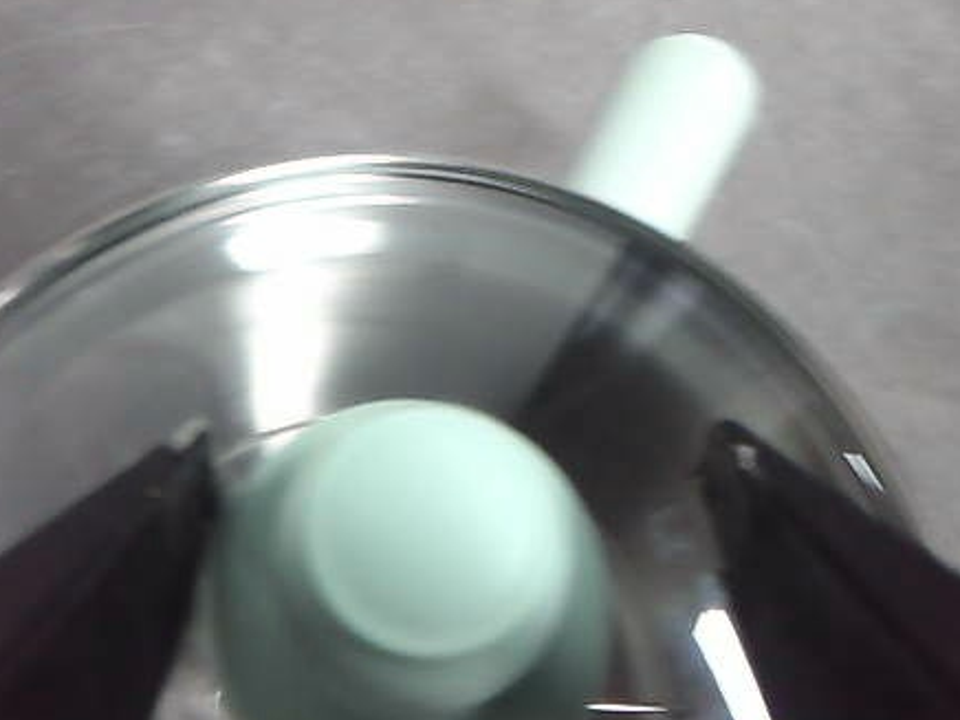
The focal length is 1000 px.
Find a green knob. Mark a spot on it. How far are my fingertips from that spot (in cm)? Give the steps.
Where the fingertips would meet: at (467, 456), depth ≈ 12.3 cm
Green knob: at (412, 558), depth ≈ 10.1 cm
Ahead = object depth - fingertip depth = 10.1 - 12.3 = -2.2 cm
Right of the fingertips ≈ -0.6 cm
Down from the fingertips ≈ 0.5 cm
Distance = sqrt(ahead^2 + right^2 + down^2) = sqrt((-2.2)^2 + (-0.6)^2 + 0.5^2) = 2.3 cm
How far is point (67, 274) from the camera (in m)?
0.16
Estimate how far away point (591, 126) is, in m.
0.38
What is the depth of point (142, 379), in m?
0.17
